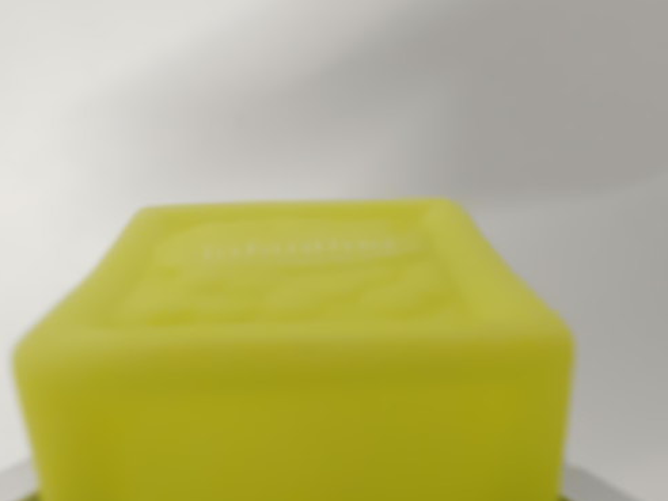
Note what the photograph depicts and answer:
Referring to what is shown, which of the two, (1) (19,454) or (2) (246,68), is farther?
(1) (19,454)

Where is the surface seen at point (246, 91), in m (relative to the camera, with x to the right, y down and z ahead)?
(-0.025, -0.046, 0.196)

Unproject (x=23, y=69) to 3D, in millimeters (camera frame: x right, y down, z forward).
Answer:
(-88, -51, 193)

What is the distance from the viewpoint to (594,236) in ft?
0.70

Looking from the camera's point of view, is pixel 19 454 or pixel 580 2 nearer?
pixel 580 2

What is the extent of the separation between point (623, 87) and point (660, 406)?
0.347ft

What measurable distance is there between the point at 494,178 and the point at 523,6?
0.05 m

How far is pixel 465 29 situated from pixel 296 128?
0.179 ft

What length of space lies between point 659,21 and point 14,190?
192mm

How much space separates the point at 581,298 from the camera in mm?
219

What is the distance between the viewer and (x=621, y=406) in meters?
0.23

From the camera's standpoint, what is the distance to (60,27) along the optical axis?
0.622 ft

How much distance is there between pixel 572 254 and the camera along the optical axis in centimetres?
21.5

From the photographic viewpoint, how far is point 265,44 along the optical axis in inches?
7.57

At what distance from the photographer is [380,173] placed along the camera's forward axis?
0.673 ft

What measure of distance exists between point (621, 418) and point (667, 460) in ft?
0.08

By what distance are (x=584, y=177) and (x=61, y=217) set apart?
15.7 cm

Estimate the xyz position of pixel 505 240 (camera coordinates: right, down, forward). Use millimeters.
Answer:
(52, -3, 213)

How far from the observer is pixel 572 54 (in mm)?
196

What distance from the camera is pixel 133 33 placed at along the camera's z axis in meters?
0.19

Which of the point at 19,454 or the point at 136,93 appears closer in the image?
the point at 136,93
